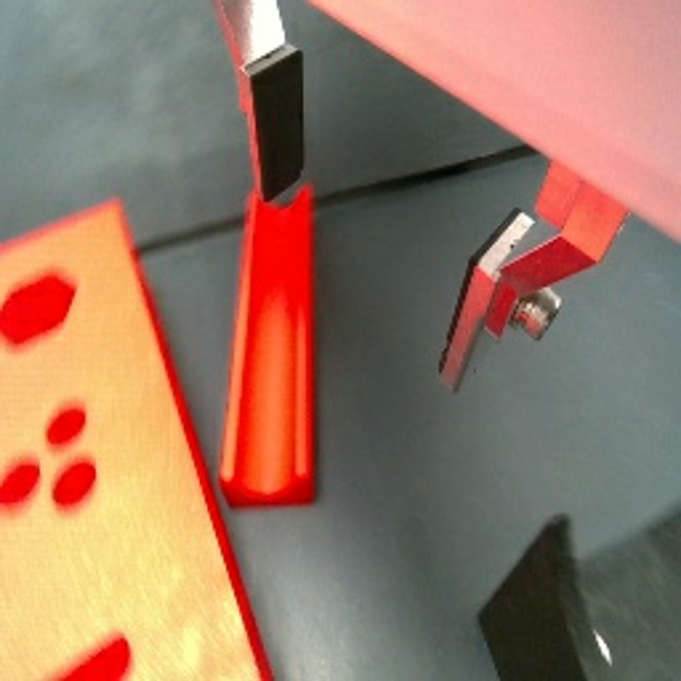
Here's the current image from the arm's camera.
<question>Which one's further back, the point at (x=134, y=586) or the point at (x=256, y=317)?</question>
<answer>point at (x=256, y=317)</answer>
<question>Between the point at (x=35, y=184) and the point at (x=418, y=528), which is further from where the shot was taken?</question>
<answer>point at (x=35, y=184)</answer>
<question>Looking from the camera, how much further away is the point at (x=379, y=160) than the point at (x=360, y=461)? Answer in cm. Just the number.</question>
<answer>9.0</answer>
<question>how far between the point at (x=134, y=586) and the point at (x=142, y=163)
Answer in cm. Just the number.</question>
<answer>20.6</answer>
